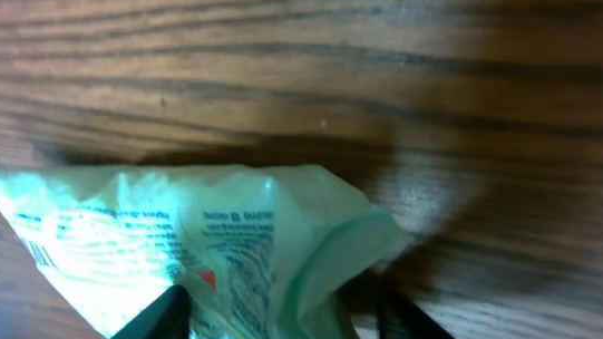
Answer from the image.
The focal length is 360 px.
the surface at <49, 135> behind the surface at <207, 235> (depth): 0.03 m
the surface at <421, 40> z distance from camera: 0.06 m
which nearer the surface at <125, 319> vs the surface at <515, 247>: the surface at <515, 247>
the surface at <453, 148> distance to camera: 0.07 m
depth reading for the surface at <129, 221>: 0.09 m
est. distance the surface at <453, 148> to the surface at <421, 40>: 0.02 m
